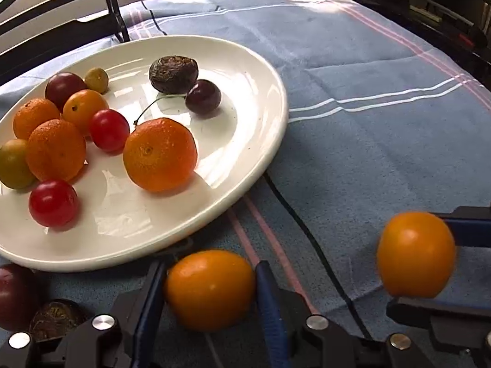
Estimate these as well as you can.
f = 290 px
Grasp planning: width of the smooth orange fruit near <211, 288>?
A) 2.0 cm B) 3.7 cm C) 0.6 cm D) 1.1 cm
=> B
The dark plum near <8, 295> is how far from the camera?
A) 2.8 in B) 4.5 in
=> B
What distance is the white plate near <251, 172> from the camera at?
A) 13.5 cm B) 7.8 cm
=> A
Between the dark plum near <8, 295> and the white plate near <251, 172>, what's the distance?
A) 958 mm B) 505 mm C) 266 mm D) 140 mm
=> D
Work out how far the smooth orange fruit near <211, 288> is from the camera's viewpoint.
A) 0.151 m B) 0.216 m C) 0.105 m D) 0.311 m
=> C
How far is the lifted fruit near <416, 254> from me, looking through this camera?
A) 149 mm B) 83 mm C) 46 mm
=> B
